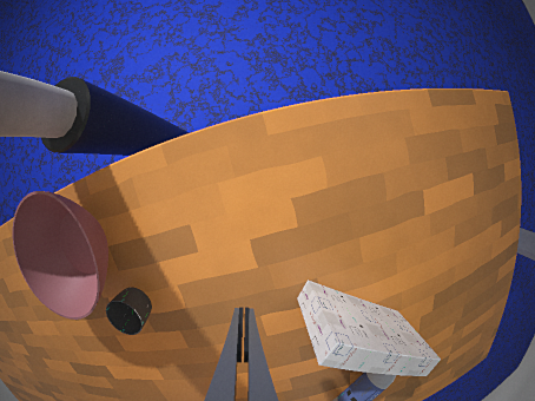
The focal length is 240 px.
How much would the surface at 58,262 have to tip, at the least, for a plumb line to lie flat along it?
About 31 degrees.
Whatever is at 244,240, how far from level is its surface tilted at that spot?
About 0 degrees.
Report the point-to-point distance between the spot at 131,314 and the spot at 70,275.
About 9 cm.
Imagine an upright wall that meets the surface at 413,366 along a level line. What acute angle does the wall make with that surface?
About 90 degrees.
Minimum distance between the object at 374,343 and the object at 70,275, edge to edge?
About 19 cm.
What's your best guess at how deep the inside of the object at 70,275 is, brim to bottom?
About 6 cm.
